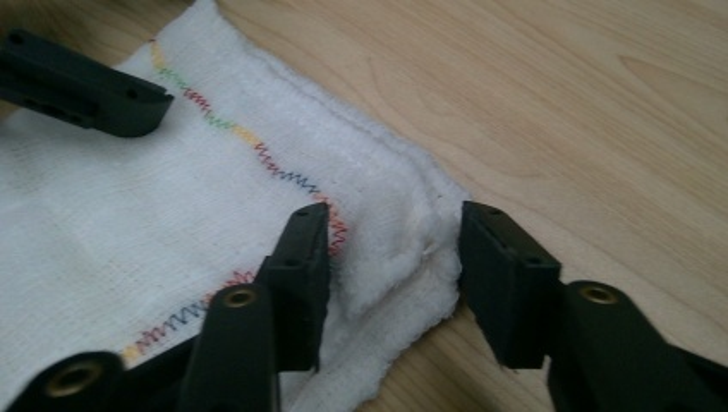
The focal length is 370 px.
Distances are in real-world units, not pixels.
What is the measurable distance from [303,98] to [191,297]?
0.076 metres

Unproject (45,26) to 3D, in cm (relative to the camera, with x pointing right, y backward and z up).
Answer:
(-13.9, -16.3, 7.8)

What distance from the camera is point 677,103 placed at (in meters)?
0.129

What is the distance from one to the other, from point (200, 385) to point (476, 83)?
0.129m

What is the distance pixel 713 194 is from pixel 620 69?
53 millimetres

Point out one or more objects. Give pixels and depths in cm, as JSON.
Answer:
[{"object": "towel", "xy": [129, 215], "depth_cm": 10.0}]

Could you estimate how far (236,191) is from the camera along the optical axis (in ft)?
0.334

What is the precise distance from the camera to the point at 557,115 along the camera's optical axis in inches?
5.11

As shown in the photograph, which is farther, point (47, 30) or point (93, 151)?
point (47, 30)

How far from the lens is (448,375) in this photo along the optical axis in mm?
100

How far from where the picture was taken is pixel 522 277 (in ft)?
0.214

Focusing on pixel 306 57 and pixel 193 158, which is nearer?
pixel 193 158

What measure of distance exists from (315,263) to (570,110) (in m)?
0.110

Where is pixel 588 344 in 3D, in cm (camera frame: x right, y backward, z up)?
(3.2, -5.3, -2.0)

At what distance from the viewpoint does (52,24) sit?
163 millimetres

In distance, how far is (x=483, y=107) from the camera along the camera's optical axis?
133 millimetres

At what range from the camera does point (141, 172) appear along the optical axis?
0.348 ft

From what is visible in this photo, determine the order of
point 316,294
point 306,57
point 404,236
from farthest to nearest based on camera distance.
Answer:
point 306,57 > point 404,236 > point 316,294
